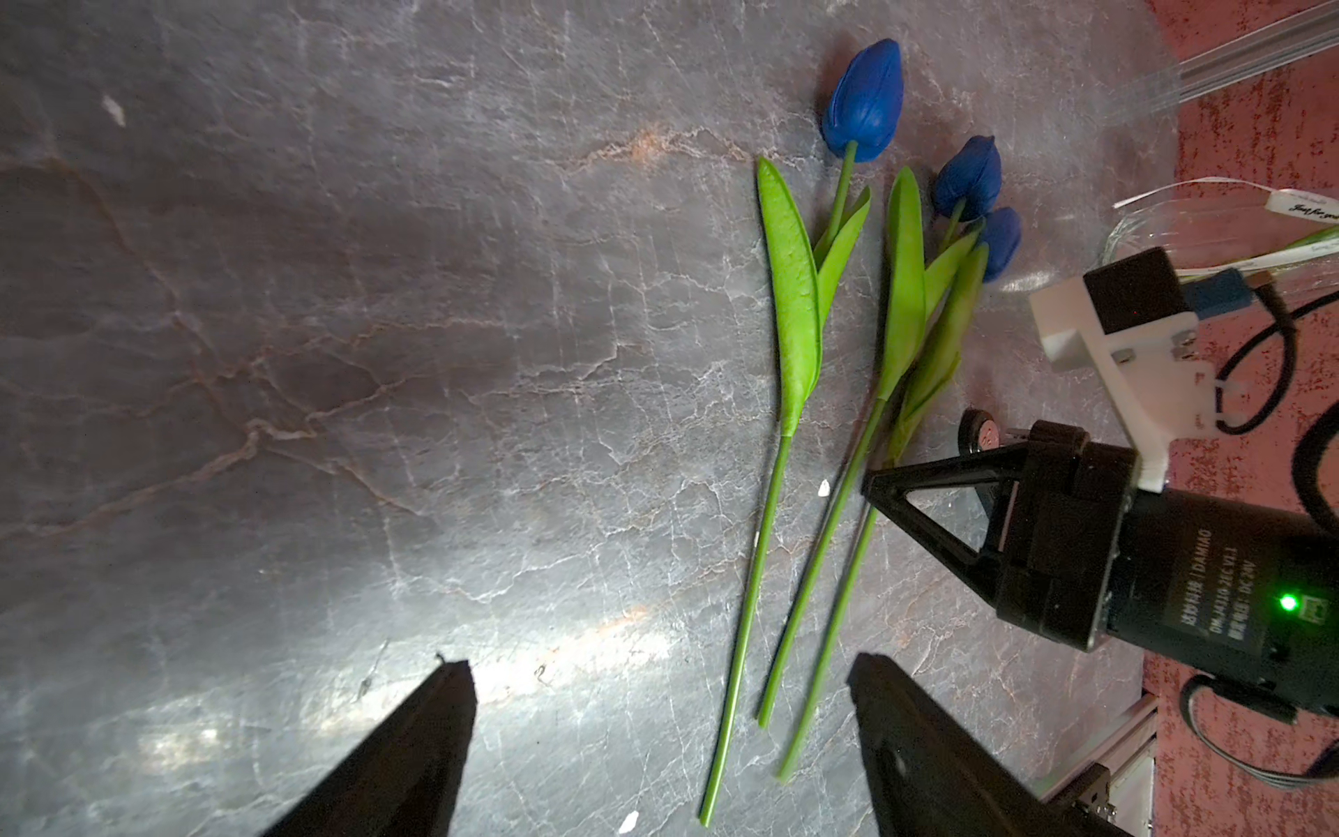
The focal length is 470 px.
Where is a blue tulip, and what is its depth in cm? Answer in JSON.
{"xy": [862, 111], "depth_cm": 20.7}
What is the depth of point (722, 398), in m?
0.203
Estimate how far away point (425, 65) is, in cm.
13.8
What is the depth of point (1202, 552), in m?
0.156
